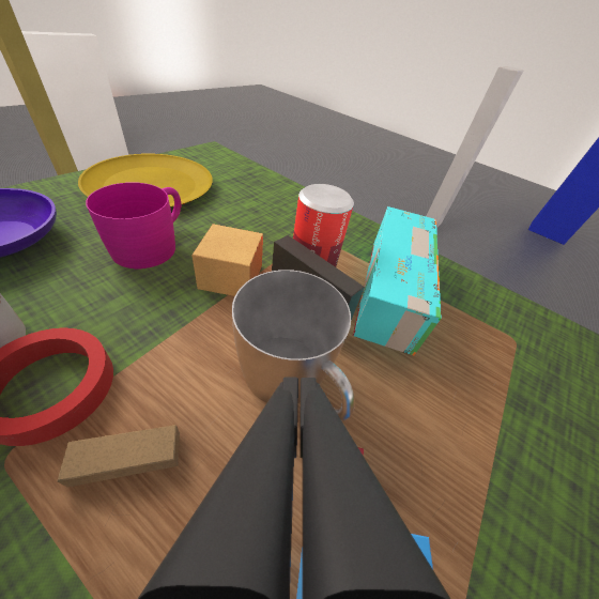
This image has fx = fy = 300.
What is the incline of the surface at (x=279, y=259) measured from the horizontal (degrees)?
90°
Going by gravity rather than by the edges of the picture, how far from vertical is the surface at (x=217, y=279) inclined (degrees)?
0°
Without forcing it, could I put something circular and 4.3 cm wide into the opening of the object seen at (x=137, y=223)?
Yes
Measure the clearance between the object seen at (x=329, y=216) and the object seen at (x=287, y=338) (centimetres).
8.3 cm
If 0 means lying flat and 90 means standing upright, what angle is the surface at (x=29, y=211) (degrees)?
35°
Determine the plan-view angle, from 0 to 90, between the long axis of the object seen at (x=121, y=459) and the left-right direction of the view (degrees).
13°
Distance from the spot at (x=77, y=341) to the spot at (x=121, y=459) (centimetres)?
12.6 cm
